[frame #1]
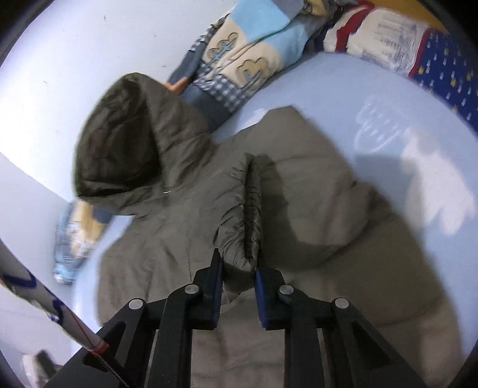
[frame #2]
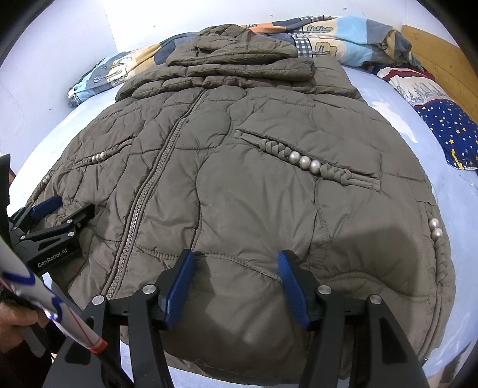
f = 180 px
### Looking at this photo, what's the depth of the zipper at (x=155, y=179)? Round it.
14 cm.

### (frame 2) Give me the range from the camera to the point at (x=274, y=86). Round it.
23 cm.

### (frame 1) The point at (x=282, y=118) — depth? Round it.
19 cm.

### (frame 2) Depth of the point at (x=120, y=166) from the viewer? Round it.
16 cm.

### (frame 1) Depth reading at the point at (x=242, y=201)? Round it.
12 cm.

